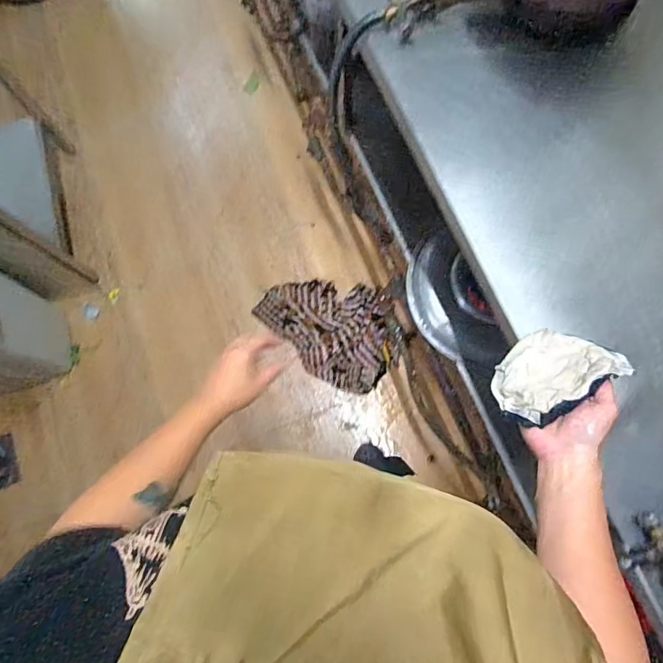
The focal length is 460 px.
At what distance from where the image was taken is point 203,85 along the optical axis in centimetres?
180.2

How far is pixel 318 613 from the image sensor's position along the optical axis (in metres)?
0.228

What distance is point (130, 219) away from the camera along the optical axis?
5.309 feet

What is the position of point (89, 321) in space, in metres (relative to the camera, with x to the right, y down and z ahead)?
(-0.783, -0.032, 1.497)

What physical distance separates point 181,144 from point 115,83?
1.397ft

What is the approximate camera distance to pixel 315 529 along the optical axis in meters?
0.271

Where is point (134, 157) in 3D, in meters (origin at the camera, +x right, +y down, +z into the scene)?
(-0.727, -0.644, 1.703)

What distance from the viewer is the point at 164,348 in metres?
1.533

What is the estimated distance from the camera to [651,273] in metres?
0.682

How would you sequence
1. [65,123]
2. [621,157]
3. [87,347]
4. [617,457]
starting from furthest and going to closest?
[65,123] > [87,347] > [621,157] > [617,457]

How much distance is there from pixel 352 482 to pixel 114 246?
4.945 feet

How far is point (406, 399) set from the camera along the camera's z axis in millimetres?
1445

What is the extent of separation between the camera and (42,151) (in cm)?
157.5

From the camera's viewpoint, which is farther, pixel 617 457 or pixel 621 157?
pixel 621 157

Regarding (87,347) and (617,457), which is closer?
(617,457)

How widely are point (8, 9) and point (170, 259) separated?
1.323m

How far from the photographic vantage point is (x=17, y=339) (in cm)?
138.3

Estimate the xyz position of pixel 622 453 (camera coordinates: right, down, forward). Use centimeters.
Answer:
(39.8, 16.7, 62.6)

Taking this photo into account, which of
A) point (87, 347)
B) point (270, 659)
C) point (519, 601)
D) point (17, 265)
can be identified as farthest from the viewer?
point (87, 347)

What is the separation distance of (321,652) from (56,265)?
4.873ft

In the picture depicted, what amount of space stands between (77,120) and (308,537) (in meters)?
1.962

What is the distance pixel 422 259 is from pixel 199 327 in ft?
2.639

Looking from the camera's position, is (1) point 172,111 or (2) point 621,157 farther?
(1) point 172,111
